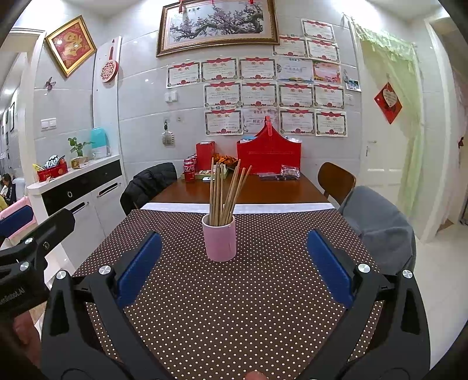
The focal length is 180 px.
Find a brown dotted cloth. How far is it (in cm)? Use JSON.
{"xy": [262, 310], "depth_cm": 28.1}
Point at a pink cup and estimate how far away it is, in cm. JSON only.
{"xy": [220, 239], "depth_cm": 40.6}
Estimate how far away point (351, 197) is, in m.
0.686
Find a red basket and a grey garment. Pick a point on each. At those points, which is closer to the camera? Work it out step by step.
Red basket: pixel (270, 150), depth ≈ 109.7 cm
Grey garment: pixel (384, 230), depth ≈ 42.1 cm
Depths: 42.1 < 109.7
Closer to the camera: grey garment
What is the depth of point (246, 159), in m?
1.146
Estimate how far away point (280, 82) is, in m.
1.138
